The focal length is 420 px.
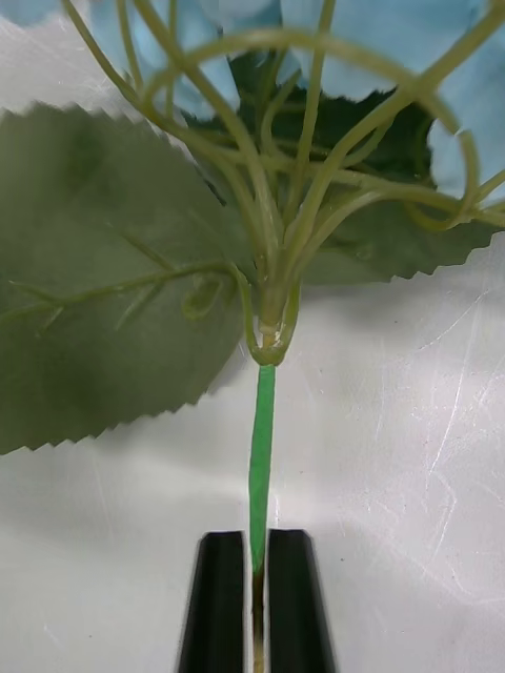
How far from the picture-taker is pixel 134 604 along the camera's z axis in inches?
5.75

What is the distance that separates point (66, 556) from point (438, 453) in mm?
133

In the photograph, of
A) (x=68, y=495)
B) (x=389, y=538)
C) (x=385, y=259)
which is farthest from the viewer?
(x=68, y=495)

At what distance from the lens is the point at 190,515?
0.438 ft

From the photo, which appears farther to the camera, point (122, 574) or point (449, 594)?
point (122, 574)

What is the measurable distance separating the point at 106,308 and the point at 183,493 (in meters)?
0.063

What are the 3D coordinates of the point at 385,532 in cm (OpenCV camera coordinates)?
(4.0, 5.7, 11.9)

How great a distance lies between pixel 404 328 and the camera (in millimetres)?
108

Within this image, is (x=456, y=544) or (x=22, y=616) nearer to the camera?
(x=456, y=544)

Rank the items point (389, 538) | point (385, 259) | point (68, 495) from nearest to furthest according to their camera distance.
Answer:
1. point (385, 259)
2. point (389, 538)
3. point (68, 495)

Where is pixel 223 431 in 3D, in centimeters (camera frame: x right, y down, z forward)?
(-0.7, 2.8, 12.5)

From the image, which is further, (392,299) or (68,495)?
(68,495)

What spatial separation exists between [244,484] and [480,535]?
6.7 centimetres

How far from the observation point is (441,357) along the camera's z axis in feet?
0.351

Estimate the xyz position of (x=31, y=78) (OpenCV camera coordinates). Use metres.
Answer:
(-0.063, -0.076, 0.119)

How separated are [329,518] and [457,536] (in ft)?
0.115

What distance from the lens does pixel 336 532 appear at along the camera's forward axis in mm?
123

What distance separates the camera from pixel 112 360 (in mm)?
123

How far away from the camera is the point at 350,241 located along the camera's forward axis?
0.318 feet

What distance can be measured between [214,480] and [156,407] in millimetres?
29

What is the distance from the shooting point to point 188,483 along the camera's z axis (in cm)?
13.1

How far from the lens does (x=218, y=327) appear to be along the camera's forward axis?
4.61 inches

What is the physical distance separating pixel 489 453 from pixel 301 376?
0.053 metres
